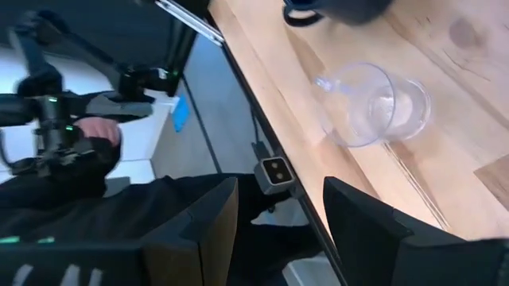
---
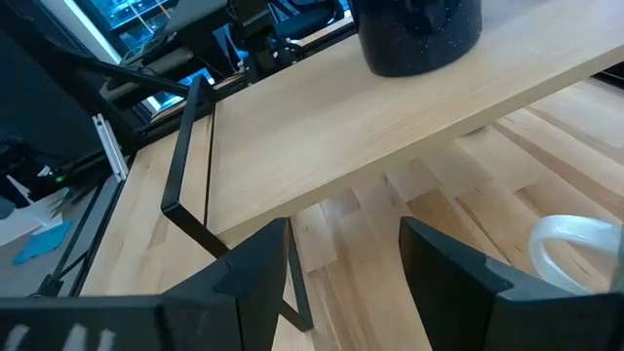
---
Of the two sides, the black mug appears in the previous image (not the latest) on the right.
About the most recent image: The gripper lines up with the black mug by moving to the right.
